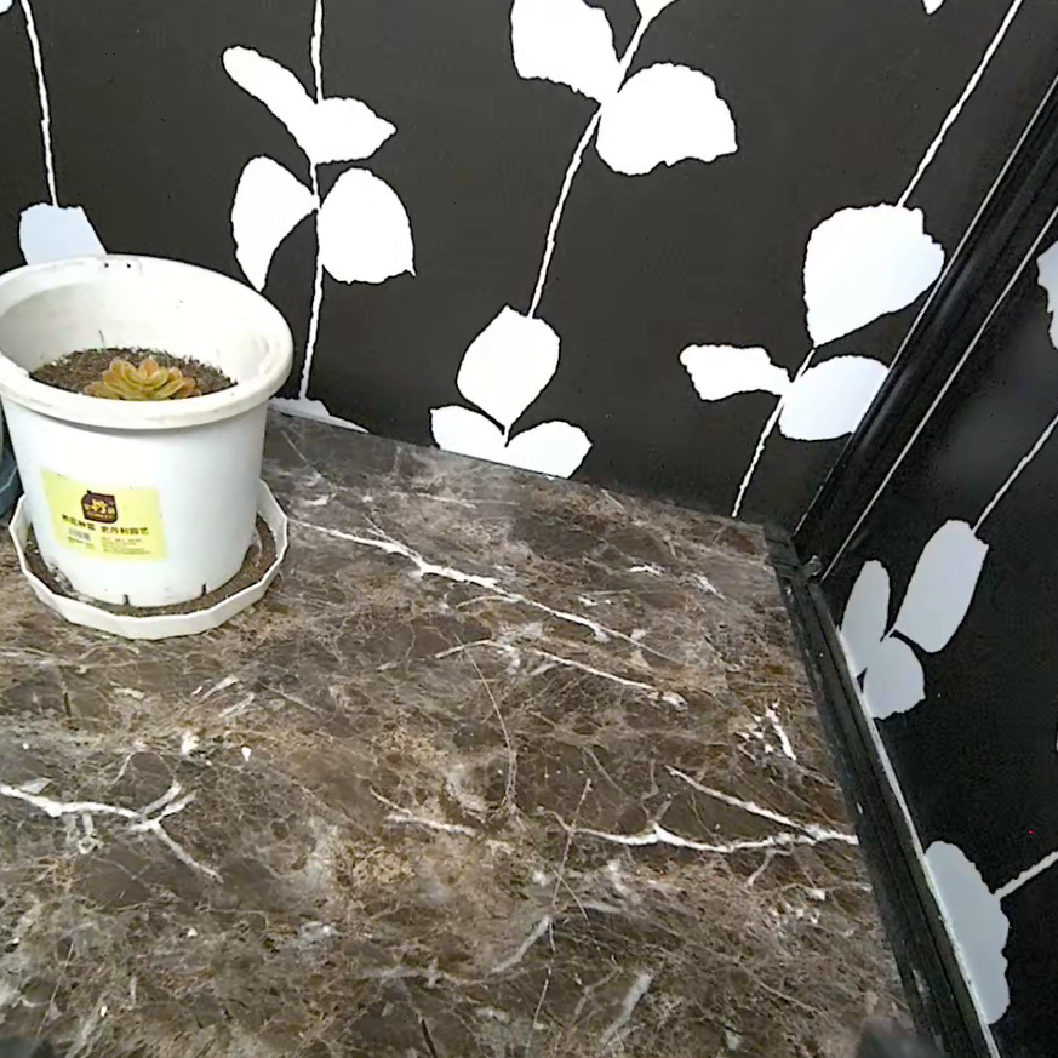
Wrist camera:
**Question:** What's the depth of the round white pot near x=135, y=473 in this frame (meters)?
**Answer:** 0.424 m.

**Question:** Sanity check: how long is the round white pot near x=135, y=473 really (meters)?
**Answer:** 0.197 m.

